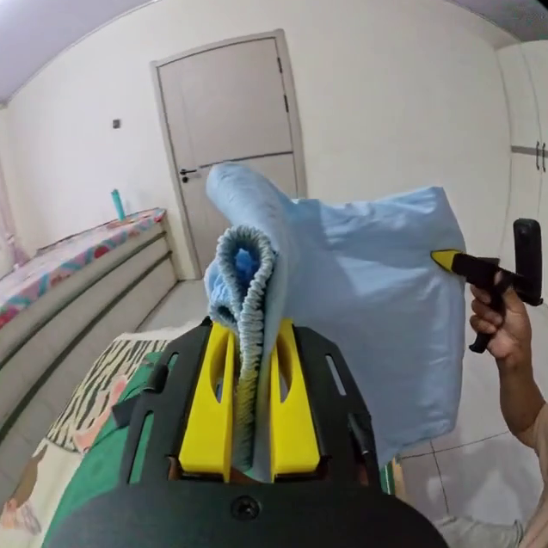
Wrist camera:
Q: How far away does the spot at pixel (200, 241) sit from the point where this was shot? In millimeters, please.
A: The spot at pixel (200, 241) sits about 2388 millimeters away.
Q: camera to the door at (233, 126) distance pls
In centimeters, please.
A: I'd estimate 195 centimeters.
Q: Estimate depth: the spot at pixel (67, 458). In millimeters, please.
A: Roughly 379 millimeters from the viewpoint.
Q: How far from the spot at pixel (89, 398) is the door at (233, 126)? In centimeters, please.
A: That's roughly 220 centimeters.
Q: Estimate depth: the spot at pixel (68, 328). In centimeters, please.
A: I'd estimate 107 centimeters.
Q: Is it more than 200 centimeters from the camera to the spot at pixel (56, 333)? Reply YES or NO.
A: NO
